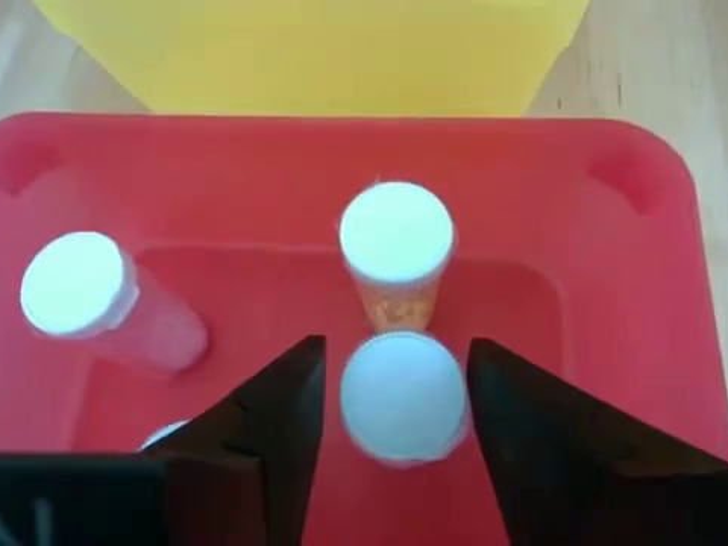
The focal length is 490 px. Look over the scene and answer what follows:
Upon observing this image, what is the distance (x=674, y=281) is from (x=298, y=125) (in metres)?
0.095

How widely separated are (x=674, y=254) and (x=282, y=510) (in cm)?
9.9

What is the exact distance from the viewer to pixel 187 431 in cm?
6.4

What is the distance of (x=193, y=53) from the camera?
0.169 m

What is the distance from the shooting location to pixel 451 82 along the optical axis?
16.5 cm

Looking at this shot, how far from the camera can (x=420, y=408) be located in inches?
3.63

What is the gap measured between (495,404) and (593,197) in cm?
7.4

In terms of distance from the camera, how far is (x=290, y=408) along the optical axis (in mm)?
73

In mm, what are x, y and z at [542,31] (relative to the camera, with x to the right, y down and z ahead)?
(51, -69, 140)

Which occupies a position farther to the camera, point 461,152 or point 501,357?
point 461,152

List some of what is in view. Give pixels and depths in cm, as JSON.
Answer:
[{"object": "white-capped medicine bottle", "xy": [395, 398], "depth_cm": 9.3}, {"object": "red bin", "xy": [624, 288], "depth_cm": 13.2}]

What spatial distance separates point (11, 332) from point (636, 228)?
179mm

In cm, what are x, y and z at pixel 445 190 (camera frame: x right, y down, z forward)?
(2.3, -2.4, 14.2)

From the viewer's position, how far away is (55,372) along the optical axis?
6.34 inches

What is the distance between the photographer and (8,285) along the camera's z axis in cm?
14.1

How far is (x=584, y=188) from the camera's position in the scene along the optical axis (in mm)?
133

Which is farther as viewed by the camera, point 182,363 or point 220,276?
point 220,276

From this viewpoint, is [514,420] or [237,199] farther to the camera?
[237,199]
